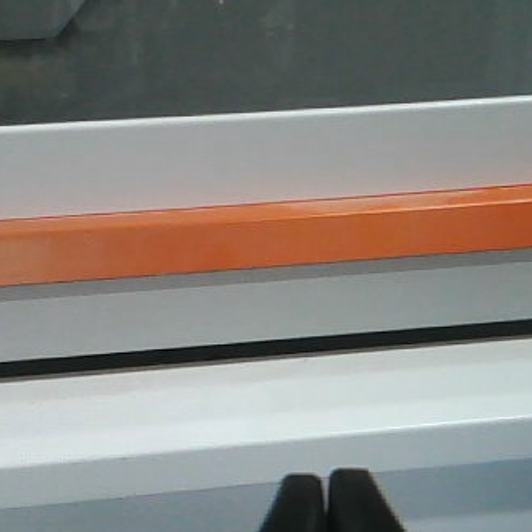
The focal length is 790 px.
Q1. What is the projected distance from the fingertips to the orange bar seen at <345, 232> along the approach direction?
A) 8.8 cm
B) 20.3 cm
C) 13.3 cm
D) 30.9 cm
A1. B

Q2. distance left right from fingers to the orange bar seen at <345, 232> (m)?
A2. 0.011 m right.

